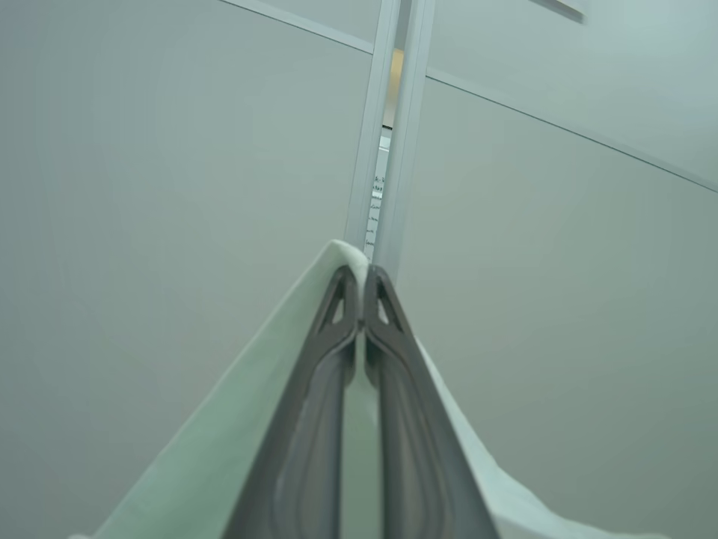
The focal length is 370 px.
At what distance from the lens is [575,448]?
23.53 inches

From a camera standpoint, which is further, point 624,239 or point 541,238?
point 624,239

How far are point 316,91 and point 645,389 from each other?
0.751 m

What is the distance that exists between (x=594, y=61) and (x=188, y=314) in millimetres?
780

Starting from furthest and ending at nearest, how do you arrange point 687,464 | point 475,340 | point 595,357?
1. point 687,464
2. point 595,357
3. point 475,340

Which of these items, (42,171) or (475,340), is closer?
(42,171)

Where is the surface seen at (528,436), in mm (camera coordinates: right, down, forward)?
(263, 259, 569)

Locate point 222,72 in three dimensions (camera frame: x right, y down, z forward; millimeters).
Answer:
(-174, -252, 448)

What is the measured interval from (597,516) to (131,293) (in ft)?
2.578

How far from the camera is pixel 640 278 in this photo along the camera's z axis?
2.147 feet

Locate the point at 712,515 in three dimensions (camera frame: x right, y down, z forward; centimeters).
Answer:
(69.6, 48.6, 69.4)

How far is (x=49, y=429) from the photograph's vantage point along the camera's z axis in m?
0.371

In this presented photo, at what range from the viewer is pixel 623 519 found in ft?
2.035

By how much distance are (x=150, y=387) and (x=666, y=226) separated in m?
0.881

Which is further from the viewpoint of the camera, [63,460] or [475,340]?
[475,340]

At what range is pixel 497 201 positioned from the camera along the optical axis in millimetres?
570

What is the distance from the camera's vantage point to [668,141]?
0.668 meters

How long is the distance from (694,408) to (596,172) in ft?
1.627

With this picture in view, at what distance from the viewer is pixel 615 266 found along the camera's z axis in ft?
2.092

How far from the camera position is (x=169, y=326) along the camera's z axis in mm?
414

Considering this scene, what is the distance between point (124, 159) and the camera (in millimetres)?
410

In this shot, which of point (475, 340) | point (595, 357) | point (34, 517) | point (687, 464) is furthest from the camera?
point (687, 464)

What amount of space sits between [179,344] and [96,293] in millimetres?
107
